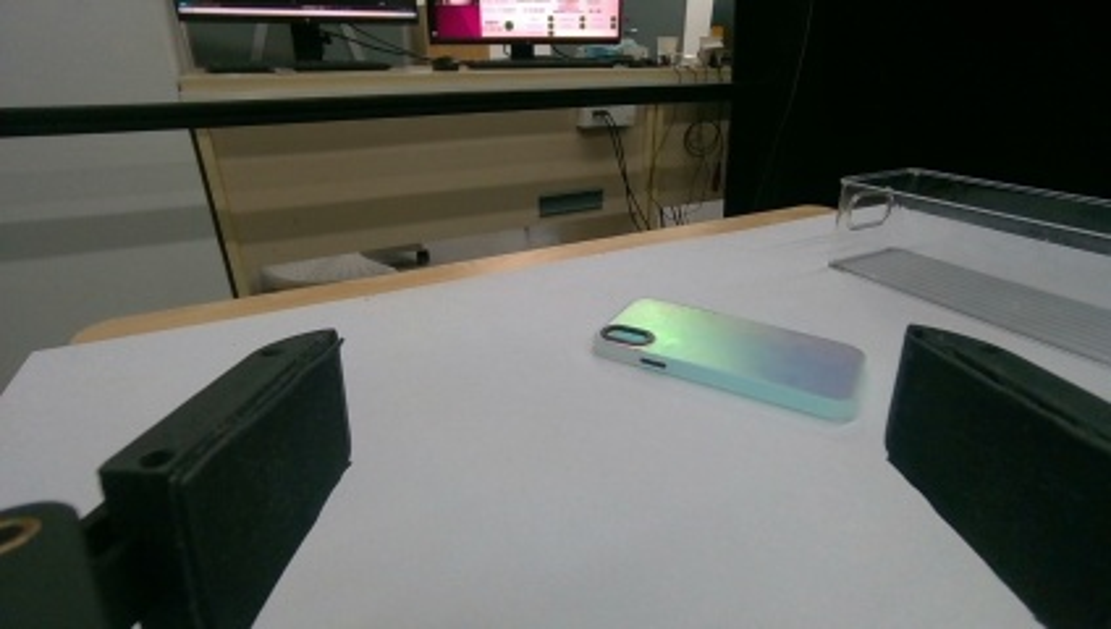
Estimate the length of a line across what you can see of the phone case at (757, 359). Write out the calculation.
Physical span ≈ 14.1 cm
Edge pixels: (613, 320), (858, 387)
Span in pixels = √((858 − 613)² + (387 − 320)²) = 254 px
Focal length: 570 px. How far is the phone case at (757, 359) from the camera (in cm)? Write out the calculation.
Depth = focal length × physical span / span in pixels = 570 × 14.1 / 254 = 31.6 cm
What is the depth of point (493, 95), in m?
1.126
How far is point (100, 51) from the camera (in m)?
1.038
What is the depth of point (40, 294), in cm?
114.8
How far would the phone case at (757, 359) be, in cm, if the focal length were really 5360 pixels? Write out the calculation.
Depth = focal length × physical span / span in pixels = 5360 × 14.1 / 254 = 297.5 cm
